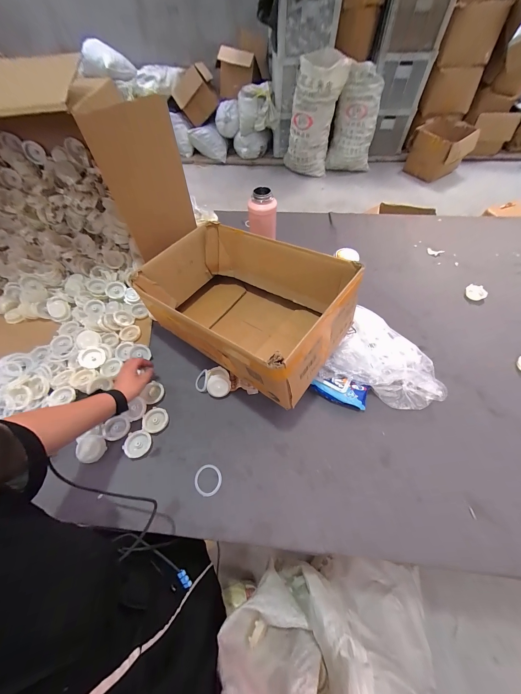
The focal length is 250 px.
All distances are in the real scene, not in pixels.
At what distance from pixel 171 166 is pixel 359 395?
1062mm

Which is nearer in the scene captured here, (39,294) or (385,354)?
(385,354)

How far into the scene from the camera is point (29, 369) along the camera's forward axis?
2.191 feet

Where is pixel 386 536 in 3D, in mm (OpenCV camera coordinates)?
(237, 358, 465)

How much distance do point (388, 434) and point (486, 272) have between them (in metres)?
0.768

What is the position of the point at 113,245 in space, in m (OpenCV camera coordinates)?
(-0.499, -0.346, 0.835)

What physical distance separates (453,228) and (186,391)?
3.998ft

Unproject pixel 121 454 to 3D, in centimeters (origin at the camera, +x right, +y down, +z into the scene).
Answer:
(-31.4, 24.4, 55.7)

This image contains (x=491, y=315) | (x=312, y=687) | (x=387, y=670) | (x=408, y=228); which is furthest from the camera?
(x=408, y=228)

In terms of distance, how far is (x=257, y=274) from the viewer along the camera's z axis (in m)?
0.742

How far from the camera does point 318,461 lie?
21.54 inches

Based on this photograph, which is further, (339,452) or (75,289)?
(75,289)

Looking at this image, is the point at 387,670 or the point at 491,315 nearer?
the point at 387,670

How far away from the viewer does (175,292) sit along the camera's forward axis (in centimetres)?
76.1

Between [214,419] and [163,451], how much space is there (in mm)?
133

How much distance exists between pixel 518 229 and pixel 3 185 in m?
1.917

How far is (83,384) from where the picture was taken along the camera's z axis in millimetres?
617

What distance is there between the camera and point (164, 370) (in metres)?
0.685

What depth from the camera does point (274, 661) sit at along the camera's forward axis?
0.541 m

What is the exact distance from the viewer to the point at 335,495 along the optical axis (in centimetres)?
50.8

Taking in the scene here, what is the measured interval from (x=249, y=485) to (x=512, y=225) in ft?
4.746

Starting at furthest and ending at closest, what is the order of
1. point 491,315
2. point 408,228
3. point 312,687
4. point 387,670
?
point 408,228, point 491,315, point 387,670, point 312,687

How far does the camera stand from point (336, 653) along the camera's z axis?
0.516 m
